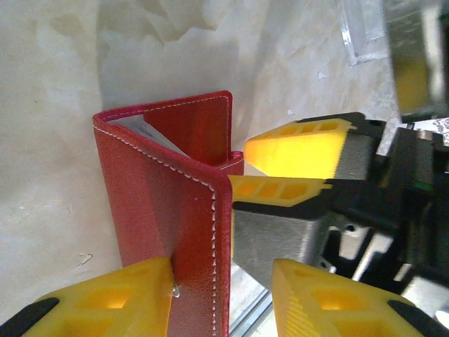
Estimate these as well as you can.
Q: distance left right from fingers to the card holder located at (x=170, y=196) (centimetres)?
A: 1.5 cm to the left
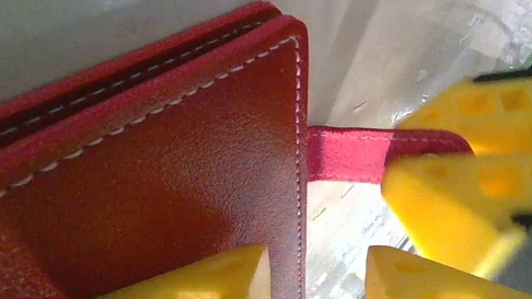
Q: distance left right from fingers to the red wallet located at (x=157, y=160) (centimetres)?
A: 2.5 cm to the left
